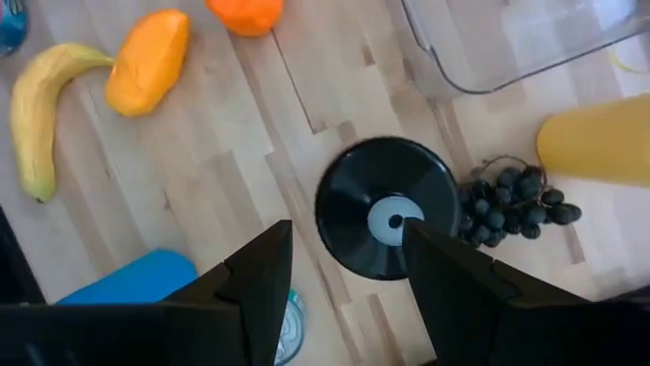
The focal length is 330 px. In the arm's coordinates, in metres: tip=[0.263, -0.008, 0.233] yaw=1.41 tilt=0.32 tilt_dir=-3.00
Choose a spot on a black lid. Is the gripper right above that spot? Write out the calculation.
Black lid: at (386, 207)
Going straight down, the gripper lands at: (354, 220)
Offset right in the picture ~ 0.012 m
Offset up in the picture ~ 0.006 m
Picture right, in the arm's axes = (cos(yaw), sin(yaw)) = (cos(1.41), sin(1.41)) = (0.160, 0.987)
Picture up, in the arm's axes = (-sin(yaw), cos(yaw)) = (-0.987, 0.160)
Move = offset right * picture right + offset up * picture up = 0.012 * (0.160, 0.987) + 0.006 * (-0.987, 0.160) = (-0.004, 0.013) m
Target = tip + move = (0.263, -0.008) + (-0.004, 0.013) = (0.259, 0.005) m
Length of the move = sqrt((-0.004)**2 + 0.013**2) = 0.014 m
Lined up (within 0.02 m)? 0.014 < 0.02, so yes
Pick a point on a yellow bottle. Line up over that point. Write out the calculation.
Yellow bottle: at (599, 137)
Going straight down, the gripper lands at: (354, 220)
Offset right in the picture ~ 0.192 m
Offset up in the picture ~ 0.043 m
Picture right, in the arm's axes = (cos(yaw), sin(yaw)) = (cos(1.41), sin(1.41)) = (0.160, 0.987)
Picture up, in the arm's axes = (-sin(yaw), cos(yaw)) = (-0.987, 0.160)
Move = offset right * picture right + offset up * picture up = 0.192 * (0.160, 0.987) + 0.043 * (-0.987, 0.160) = (-0.012, 0.196) m
Target = tip + move = (0.263, -0.008) + (-0.012, 0.196) = (0.251, 0.188) m
Length of the move = sqrt((-0.012)**2 + 0.196**2) = 0.196 m
Already lined up (within 0.02 m)? 0.196 >= 0.02, so no
